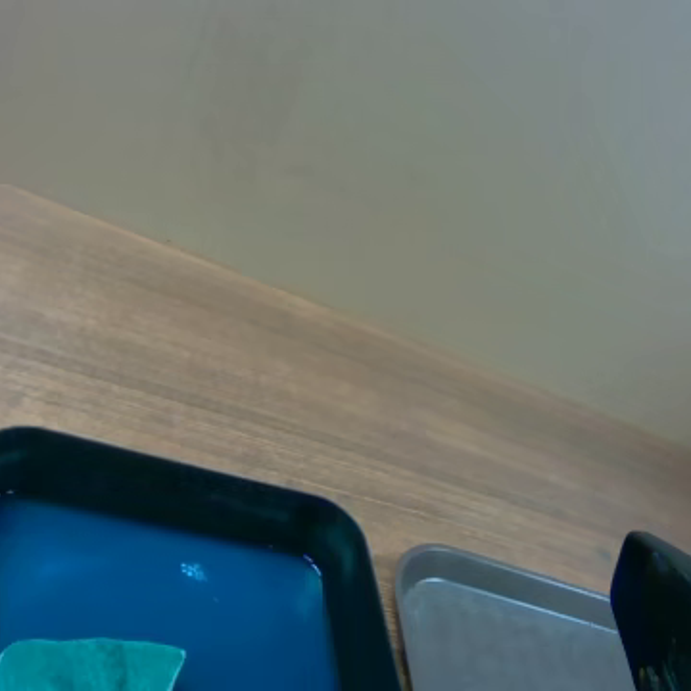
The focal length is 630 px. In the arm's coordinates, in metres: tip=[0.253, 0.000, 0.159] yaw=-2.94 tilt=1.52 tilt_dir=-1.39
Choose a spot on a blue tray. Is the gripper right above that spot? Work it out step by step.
Blue tray: at (167, 494)
Where the gripper would land: below the picture
Offset right in the picture ≈ -0.005 m
Offset up in the picture ≈ 0.166 m
Picture right, in the arm's axes = (cos(yaw), sin(yaw)) = (cos(-2.94), sin(-2.94)) = (-0.980, -0.200)
Picture up, in the arm's axes = (-sin(yaw), cos(yaw)) = (0.200, -0.980)
Move = offset right × picture right + offset up × picture up = -0.005 × (-0.980, -0.200) + 0.166 × (0.200, -0.980) = (0.038, -0.162) m
Goal = tip + move = (0.253, 0.000) + (0.038, -0.162) = (0.291, -0.162) m
Distance to move = √(0.038² + (-0.162)²) = 0.166 m
Lined up (within 0.02 m)? 0.166 ≥ 0.02, so no
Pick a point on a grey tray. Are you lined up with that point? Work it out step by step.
Grey tray: at (494, 607)
Where the gripper would land: below the picture
Offset right in the picture ≈ 0.204 m
Offset up in the picture ≈ 0.184 m
Picture right, in the arm's axes = (cos(yaw), sin(yaw)) = (cos(-2.94), sin(-2.94)) = (-0.980, -0.200)
Picture up, in the arm's axes = (-sin(yaw), cos(yaw)) = (0.200, -0.980)
Move = offset right × picture right + offset up × picture up = 0.204 × (-0.980, -0.200) + 0.184 × (0.200, -0.980) = (-0.163, -0.221) m
Goal = tip + move = (0.253, 0.000) + (-0.163, -0.221) = (0.090, -0.221) m
Distance to move = √((-0.163)² + (-0.221)²) = 0.275 m
Lined up (within 0.02 m)? 0.275 ≥ 0.02, so no
